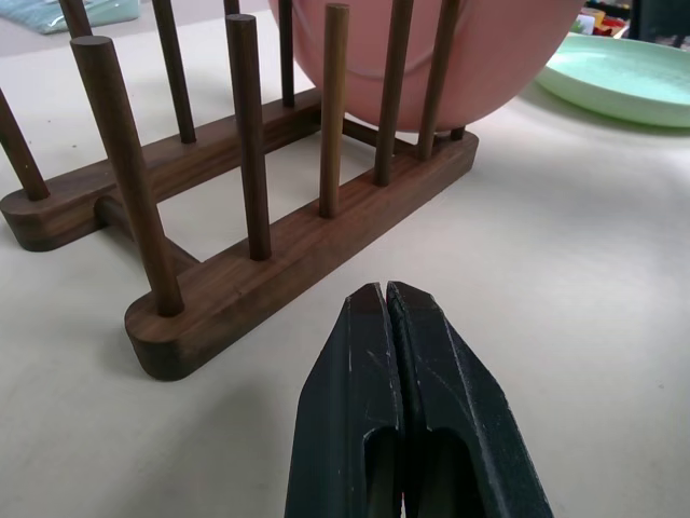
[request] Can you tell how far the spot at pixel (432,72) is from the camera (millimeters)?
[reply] 196 millimetres
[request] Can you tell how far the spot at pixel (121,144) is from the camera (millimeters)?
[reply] 104 millimetres
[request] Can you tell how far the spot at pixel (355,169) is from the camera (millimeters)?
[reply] 249 millimetres
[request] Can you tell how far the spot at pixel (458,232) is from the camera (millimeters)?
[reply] 215 millimetres
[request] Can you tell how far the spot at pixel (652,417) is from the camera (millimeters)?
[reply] 140 millimetres
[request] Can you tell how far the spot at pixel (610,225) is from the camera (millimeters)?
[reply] 225 millimetres
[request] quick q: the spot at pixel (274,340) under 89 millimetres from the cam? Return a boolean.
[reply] false
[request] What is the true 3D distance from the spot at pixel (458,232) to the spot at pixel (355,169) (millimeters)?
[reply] 73 millimetres
